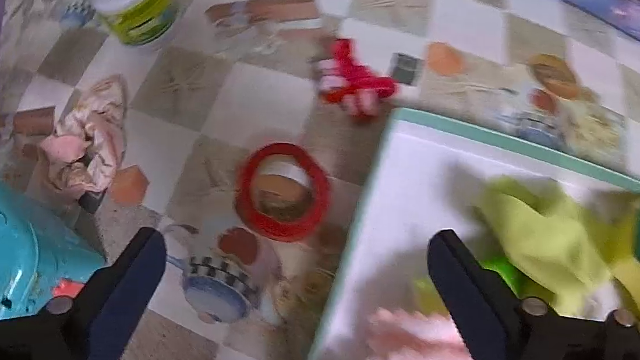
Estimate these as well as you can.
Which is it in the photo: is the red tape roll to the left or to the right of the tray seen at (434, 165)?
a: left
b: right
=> a: left
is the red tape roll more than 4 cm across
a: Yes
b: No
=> a: Yes
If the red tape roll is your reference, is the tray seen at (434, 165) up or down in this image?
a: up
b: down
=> a: up
